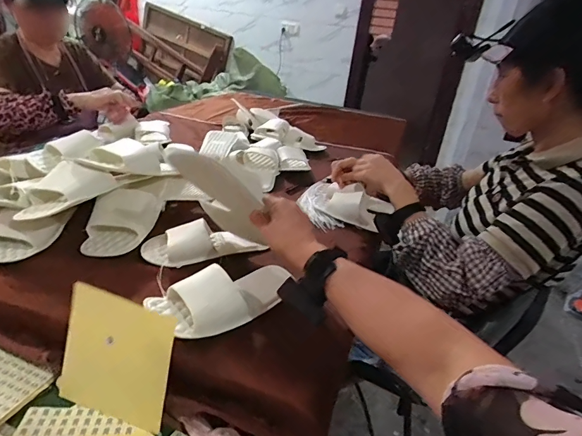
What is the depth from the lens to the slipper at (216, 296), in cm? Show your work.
Edge pixels: (174, 334), (290, 273)
Physical span parallel to the image plane ≈ 19.6 cm
Apparent span = √((290 − 174)² + (334 − 273)²) = 131 px
Focal length ≈ 390 px
Depth = focal length × physical span / apparent span = 390 × 19.6 / 131 = 58.4 cm
